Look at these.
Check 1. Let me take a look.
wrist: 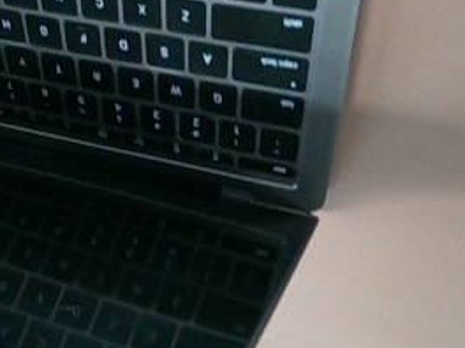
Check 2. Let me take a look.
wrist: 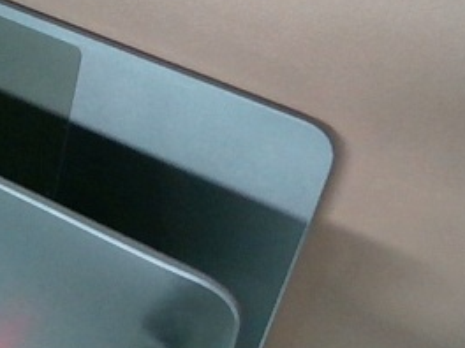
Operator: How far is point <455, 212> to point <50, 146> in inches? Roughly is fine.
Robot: Close to 5 in.
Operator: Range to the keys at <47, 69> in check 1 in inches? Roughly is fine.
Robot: 12 in from the camera.
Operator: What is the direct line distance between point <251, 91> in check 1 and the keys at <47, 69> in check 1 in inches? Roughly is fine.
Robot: About 4 in, straight-line.
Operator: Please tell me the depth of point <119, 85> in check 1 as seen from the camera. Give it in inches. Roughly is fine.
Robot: Approximately 12 in.
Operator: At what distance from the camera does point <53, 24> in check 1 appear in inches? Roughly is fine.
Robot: 11 in from the camera.
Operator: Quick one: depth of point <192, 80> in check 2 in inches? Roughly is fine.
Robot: Approximately 8 in.
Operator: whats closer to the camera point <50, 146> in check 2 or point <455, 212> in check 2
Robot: Point <455, 212> in check 2 is closest.
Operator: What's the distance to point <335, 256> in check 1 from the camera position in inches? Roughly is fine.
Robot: The camera is 13 in from point <335, 256> in check 1.
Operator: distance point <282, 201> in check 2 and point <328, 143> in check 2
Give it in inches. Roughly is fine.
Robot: ~1 in
